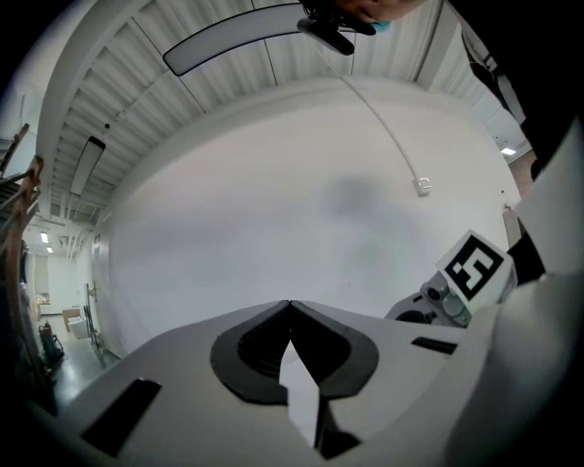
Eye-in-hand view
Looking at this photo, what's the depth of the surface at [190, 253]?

~26.9 inches

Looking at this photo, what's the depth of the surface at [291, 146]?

~26.7 inches

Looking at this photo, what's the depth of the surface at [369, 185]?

~22.8 inches

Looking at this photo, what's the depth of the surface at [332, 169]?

~24.4 inches

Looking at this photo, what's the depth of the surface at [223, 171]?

~28.7 inches

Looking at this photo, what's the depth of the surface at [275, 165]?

~26.6 inches

